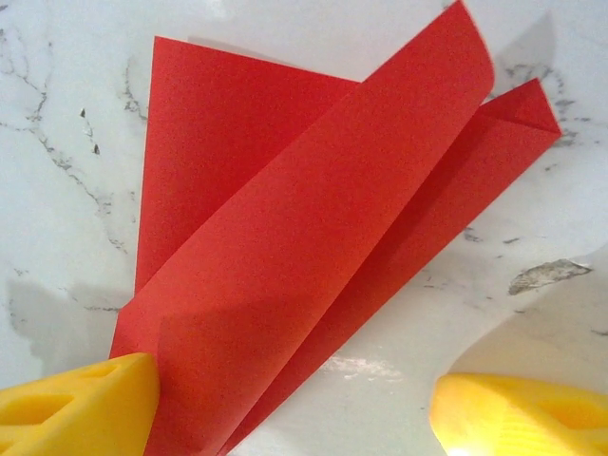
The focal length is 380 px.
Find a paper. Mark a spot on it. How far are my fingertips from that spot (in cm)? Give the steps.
Where the fingertips would meet: pixel (306, 375), depth ≈ 9.3 cm
Paper: pixel (283, 171), depth ≈ 7.6 cm
Ahead = object depth − fingertip depth = 7.6 − 9.3 = -1.7 cm
Right of the fingertips ≈ -0.5 cm
Down from the fingertips ≈ -4.8 cm
Total distance = √(ahead² + right² + down²) = √((-1.7)² + (-0.5)² + (-4.8)²) = 5.1 cm
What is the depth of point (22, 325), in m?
0.135
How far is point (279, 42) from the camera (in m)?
0.081
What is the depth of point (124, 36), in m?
0.093
